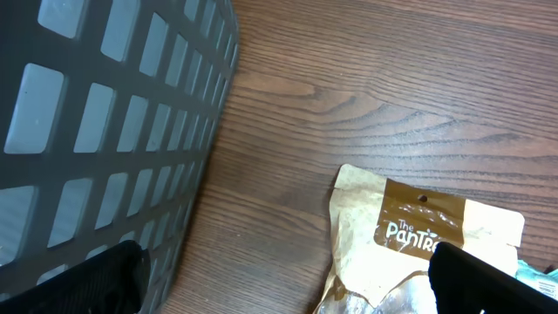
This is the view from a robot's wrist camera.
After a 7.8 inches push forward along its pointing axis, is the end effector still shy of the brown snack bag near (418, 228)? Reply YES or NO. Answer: NO
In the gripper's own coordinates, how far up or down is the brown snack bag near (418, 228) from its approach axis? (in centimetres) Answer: down by 8.5
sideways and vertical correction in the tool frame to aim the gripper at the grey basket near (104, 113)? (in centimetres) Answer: left by 7.0, up by 3.8
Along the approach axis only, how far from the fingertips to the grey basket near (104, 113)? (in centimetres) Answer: 3.9
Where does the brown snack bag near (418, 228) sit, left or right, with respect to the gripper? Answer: right
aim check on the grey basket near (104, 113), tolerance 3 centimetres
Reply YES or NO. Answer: NO
